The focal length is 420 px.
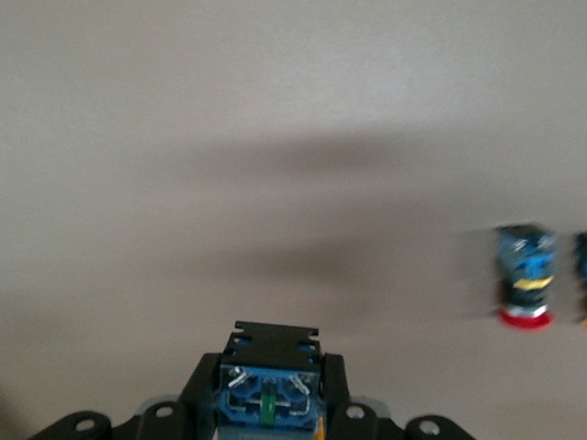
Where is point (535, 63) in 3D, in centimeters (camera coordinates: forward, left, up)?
(30.2, -17.5, 11.3)

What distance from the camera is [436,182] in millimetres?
331

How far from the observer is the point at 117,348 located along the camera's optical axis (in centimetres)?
40.5

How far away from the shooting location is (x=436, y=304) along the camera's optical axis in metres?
0.355

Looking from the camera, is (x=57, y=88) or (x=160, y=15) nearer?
(x=160, y=15)

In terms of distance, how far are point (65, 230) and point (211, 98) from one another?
7.13 inches

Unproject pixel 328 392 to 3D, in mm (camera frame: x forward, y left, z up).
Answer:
(128, -11, -53)

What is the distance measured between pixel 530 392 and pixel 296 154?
0.293m

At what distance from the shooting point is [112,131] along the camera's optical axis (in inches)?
13.90

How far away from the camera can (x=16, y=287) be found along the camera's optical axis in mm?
402

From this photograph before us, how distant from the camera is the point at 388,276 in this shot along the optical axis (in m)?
0.354

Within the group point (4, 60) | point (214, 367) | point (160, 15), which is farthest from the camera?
point (4, 60)

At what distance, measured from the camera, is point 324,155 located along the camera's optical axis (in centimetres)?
33.7

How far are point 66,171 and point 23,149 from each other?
4.1cm

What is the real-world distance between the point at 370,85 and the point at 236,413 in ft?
0.848

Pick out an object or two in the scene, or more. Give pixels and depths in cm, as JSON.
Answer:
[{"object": "red-capped button", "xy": [525, 275], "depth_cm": 30.5}]

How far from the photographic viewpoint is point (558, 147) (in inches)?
12.34

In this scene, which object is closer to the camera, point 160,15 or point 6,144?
point 160,15
